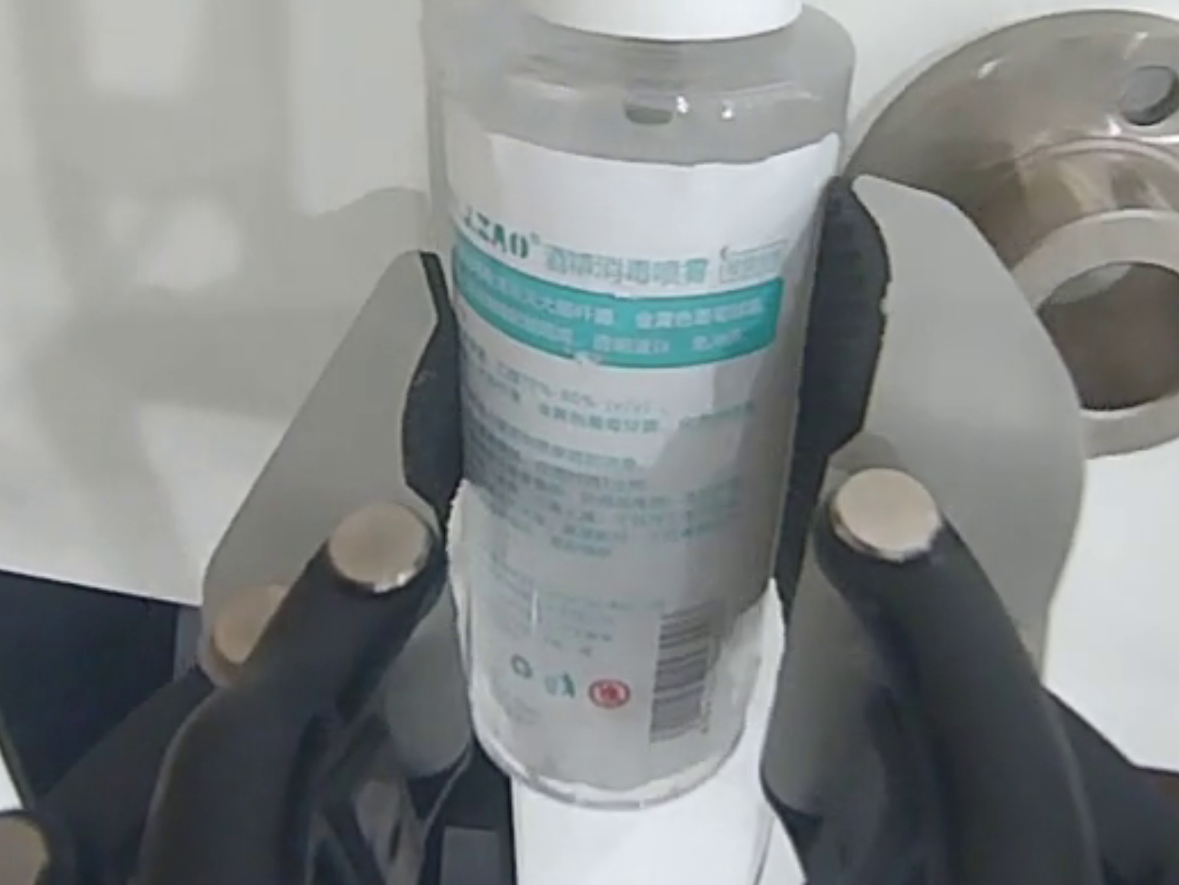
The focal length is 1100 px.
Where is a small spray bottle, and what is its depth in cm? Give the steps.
Pixel: (640, 92)
Endpoints: (435, 103), (848, 81)
Size in the image = sqrt((848 - 435)^2 + (103 - 81)^2) = 414 px
True size ≈ 3.6 cm
Distance = focal length * true size / size in the image = 1100 * 3.6 / 414 = 9.6 cm
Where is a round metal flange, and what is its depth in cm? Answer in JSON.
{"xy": [1148, 184], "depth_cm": 11.1}
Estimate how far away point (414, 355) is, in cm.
10.7
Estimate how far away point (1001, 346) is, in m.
0.10
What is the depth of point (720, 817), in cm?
65.4
